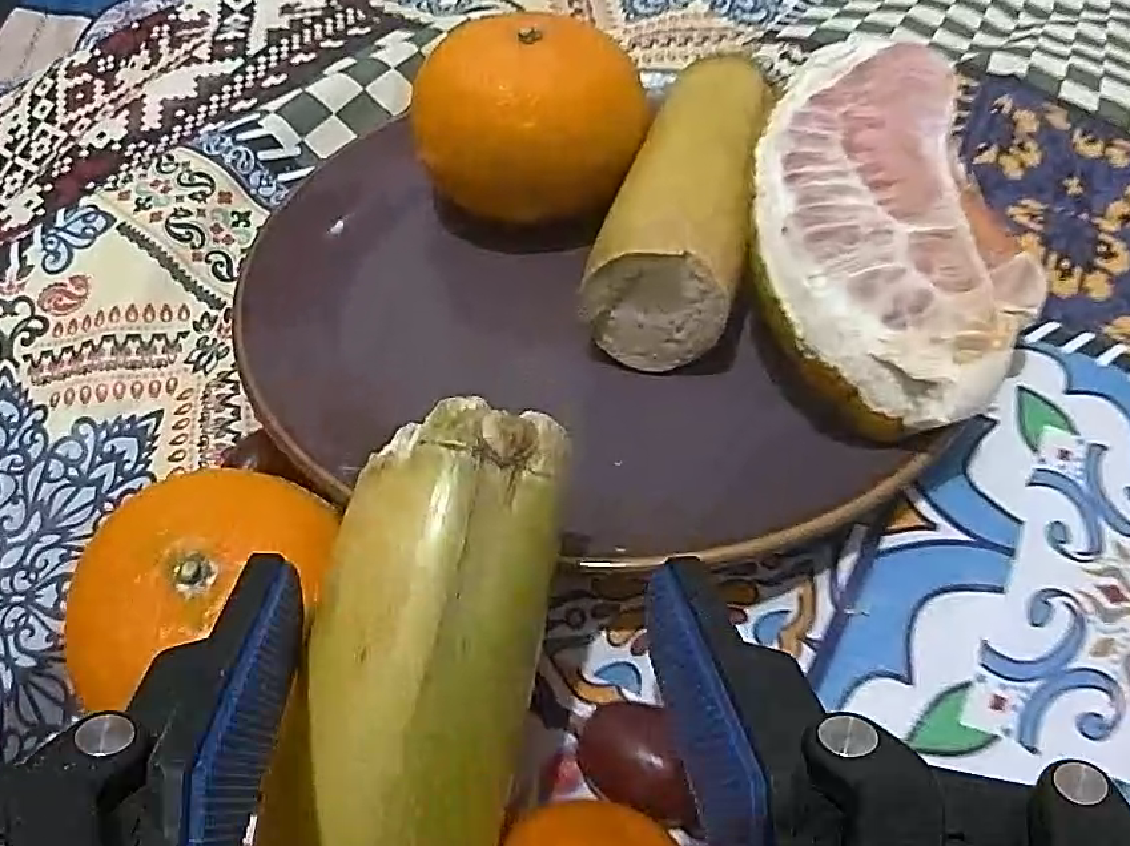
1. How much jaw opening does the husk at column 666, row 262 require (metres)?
0.031 m
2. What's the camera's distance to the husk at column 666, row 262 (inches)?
6.6 in
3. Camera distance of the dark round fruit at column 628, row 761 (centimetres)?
12.5 cm
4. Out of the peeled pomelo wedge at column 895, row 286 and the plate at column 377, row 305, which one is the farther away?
the plate
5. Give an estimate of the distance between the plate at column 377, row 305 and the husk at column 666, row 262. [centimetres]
8.1 cm
